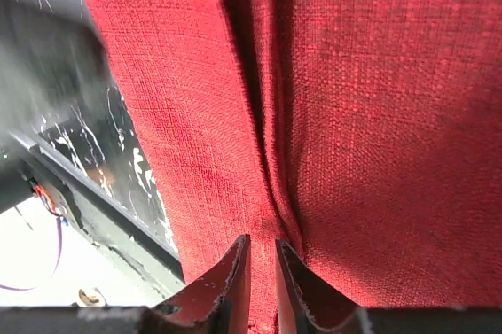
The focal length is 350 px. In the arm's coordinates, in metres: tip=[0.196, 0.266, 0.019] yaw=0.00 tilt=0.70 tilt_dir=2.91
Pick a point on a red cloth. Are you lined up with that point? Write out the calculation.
Red cloth: at (356, 123)
Where the gripper would land if lowered straight down: (261, 244)
Error right in the picture ≈ 0.031 m
Error up in the picture ≈ 0.067 m
Picture right, in the arm's axes = (cos(yaw), sin(yaw)) = (cos(0.00), sin(0.00)) = (1.000, 0.000)
Picture up, in the arm's axes = (-sin(yaw), cos(yaw)) = (0.000, 1.000)
Move = error right · picture right + error up · picture up = 0.031 · (1.000, 0.000) + 0.067 · (0.000, 1.000) = (0.031, 0.067) m
Target = tip + move = (0.196, 0.266) + (0.031, 0.067) = (0.227, 0.333) m
Length of the move = √(0.031² + 0.067²) = 0.074 m
Lined up (within 0.02 m)? 0.074 ≥ 0.02, so no
